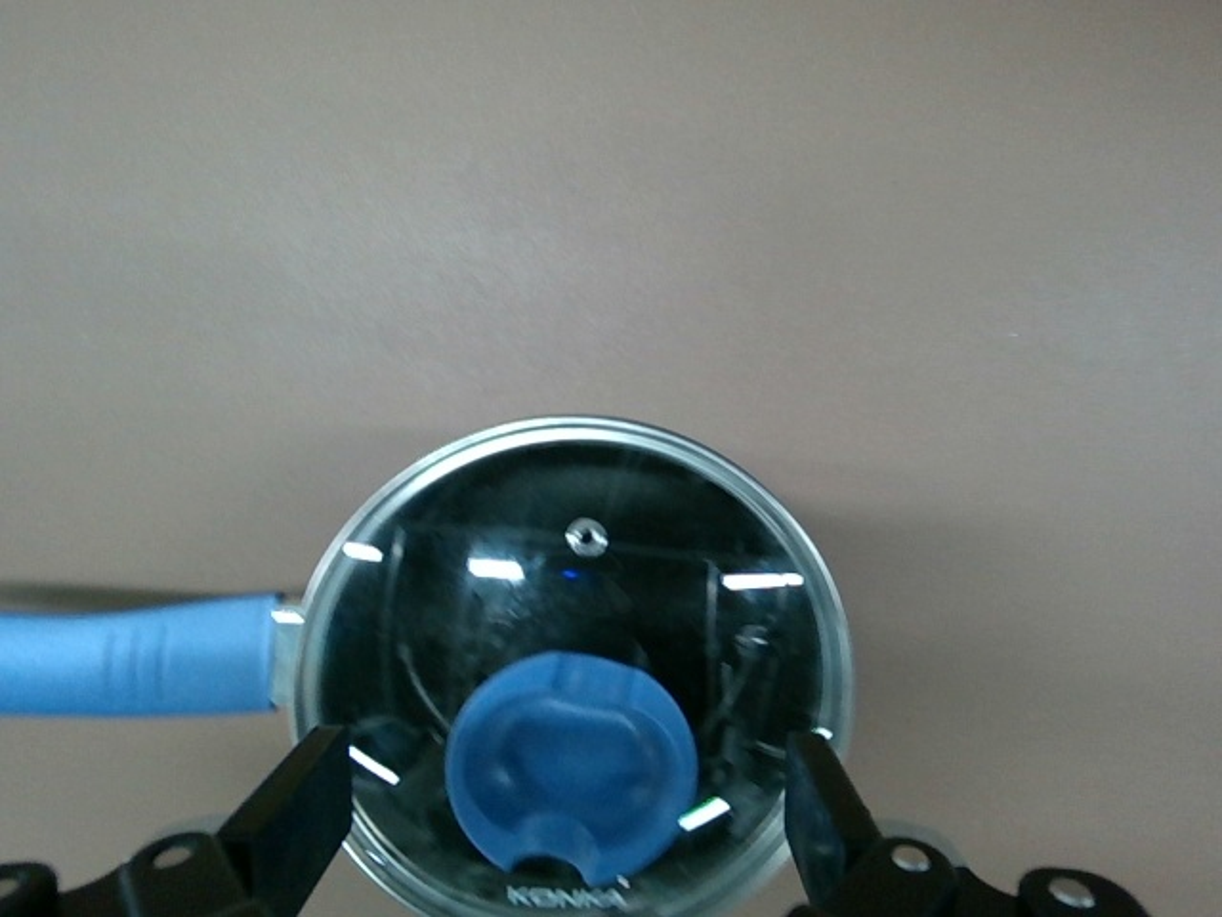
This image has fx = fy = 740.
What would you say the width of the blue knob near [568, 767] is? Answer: It's about 6.3 cm across.
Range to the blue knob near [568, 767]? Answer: Maybe 18.0 cm.
